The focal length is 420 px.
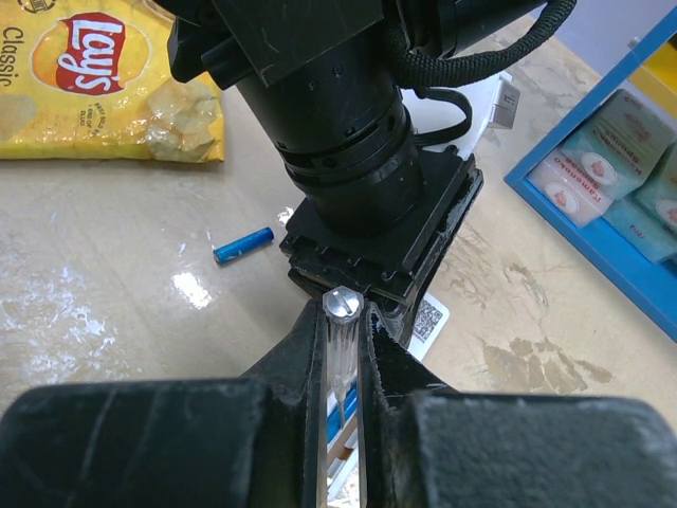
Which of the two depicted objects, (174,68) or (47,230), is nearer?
(174,68)

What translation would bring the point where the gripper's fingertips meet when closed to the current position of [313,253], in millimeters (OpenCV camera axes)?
(-15, -21, 62)

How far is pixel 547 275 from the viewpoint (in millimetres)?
360

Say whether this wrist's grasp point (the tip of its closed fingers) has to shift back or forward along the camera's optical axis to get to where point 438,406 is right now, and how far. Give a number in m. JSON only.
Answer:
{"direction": "back", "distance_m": 0.112}

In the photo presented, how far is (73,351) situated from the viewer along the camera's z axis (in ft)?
0.77

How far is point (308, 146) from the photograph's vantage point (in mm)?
155

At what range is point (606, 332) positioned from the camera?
351 millimetres

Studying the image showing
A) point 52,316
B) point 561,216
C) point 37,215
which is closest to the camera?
point 52,316

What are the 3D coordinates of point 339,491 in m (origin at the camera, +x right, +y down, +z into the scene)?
(-0.005, 0.136, 0.242)

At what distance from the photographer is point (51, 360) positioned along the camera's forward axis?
0.758 feet

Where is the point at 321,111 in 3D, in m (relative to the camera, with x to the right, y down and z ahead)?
(-0.009, -0.051, 0.142)

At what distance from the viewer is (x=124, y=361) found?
241 millimetres

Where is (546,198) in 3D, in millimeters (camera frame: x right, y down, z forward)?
(184, -57, 382)

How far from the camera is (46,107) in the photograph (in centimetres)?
27.2

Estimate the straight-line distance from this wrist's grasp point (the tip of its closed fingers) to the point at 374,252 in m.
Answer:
0.05

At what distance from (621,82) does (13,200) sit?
414 millimetres

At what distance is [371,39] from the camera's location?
13.4cm

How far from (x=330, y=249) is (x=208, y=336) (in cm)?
10.9

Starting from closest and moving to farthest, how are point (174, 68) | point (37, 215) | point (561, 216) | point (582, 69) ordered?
point (174, 68) < point (37, 215) < point (561, 216) < point (582, 69)

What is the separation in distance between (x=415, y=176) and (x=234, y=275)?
15.0 cm

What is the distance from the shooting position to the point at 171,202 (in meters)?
0.29

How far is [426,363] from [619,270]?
8.40 inches

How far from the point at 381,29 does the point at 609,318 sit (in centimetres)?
33.6

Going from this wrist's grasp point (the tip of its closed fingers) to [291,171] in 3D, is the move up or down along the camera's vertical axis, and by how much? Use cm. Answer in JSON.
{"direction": "up", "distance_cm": 5.6}

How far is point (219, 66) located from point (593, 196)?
354 millimetres

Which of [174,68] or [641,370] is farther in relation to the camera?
[641,370]

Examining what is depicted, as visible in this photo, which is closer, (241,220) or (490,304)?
(241,220)
